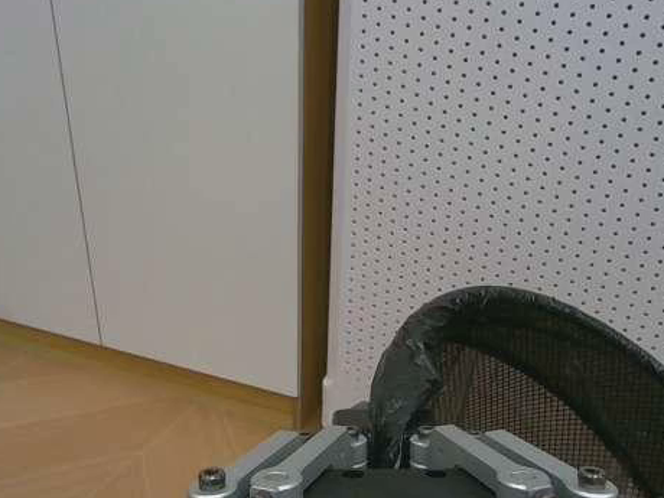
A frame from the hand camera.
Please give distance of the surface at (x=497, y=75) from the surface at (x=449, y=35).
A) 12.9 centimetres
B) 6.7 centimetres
B
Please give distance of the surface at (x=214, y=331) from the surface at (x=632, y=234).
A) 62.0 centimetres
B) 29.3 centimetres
A
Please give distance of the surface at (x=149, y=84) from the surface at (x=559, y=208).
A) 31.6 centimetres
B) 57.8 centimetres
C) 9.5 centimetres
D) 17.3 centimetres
B
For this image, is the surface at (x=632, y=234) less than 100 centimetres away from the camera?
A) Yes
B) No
A
